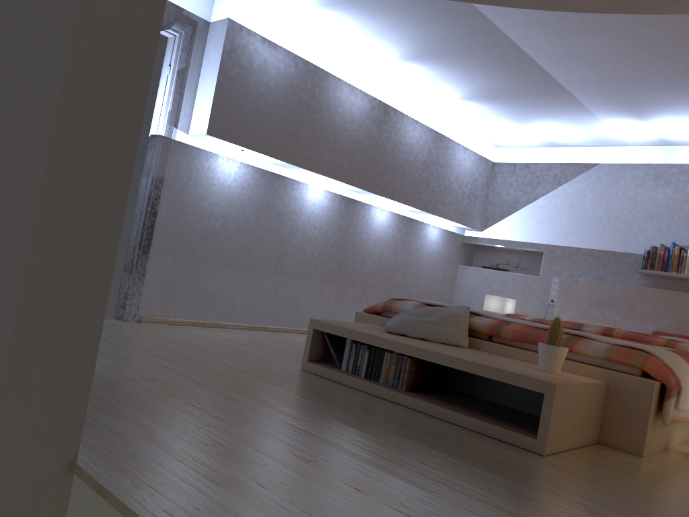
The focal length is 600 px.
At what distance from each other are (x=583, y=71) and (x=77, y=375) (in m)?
4.12

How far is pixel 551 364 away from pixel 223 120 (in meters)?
2.74

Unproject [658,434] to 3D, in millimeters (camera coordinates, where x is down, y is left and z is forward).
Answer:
(874, -1559, 2964)

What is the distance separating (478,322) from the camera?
11.7 feet

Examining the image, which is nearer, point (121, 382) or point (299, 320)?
point (121, 382)

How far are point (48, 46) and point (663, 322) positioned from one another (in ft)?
18.2

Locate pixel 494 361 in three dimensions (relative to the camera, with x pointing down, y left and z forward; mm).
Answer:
(509, -743, 2962)

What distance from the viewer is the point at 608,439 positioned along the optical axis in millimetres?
2922

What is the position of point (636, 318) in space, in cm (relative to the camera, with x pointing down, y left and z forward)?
(57, -276, 564)

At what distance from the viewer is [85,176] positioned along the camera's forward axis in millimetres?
1469

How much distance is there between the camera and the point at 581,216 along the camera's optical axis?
6230 millimetres

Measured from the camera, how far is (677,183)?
5.67 m

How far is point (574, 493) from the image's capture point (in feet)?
6.68

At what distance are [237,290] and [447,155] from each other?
110 inches

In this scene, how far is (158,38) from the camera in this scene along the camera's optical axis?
1564 mm

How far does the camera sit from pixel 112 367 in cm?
266

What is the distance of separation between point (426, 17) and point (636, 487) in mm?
3073

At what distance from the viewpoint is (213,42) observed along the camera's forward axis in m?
4.25

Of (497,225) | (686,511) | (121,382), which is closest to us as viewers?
(686,511)

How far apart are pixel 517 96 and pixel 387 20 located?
1600 mm

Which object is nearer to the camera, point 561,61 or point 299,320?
point 561,61

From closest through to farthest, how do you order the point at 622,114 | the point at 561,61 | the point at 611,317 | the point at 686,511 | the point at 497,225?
the point at 686,511
the point at 561,61
the point at 622,114
the point at 611,317
the point at 497,225
